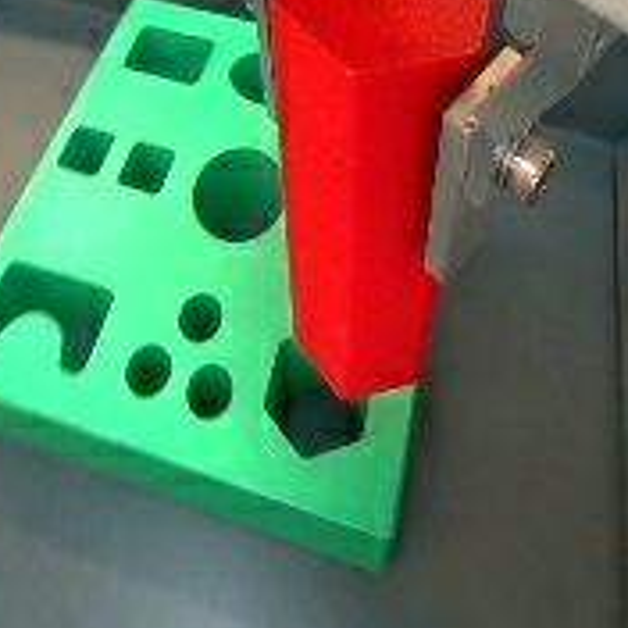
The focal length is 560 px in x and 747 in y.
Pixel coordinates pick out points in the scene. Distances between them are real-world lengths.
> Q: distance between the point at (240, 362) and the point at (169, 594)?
9.2 centimetres
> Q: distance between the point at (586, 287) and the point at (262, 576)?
23.7 centimetres
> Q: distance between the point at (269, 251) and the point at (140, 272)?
6.7 centimetres
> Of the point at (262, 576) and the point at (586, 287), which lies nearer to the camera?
the point at (262, 576)
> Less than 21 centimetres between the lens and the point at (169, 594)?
no
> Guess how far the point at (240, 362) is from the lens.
27.3 centimetres
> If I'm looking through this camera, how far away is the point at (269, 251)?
29.8 centimetres
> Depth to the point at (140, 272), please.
29.4 centimetres
